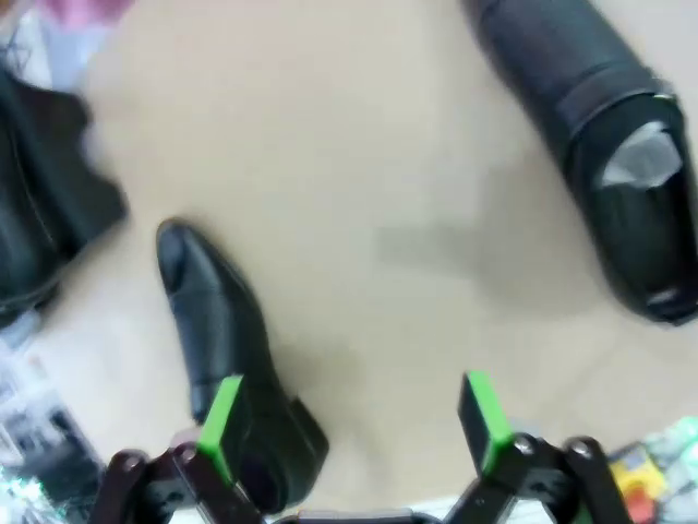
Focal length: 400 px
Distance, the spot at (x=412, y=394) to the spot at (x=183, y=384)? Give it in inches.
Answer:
10.7 inches
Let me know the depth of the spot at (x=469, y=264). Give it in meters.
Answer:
0.278 meters
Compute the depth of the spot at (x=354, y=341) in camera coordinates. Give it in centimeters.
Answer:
33.0 centimeters
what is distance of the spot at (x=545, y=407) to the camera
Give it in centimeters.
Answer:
28.9 centimeters
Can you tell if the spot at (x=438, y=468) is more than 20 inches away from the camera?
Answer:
No
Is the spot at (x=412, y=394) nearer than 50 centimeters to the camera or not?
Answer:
Yes
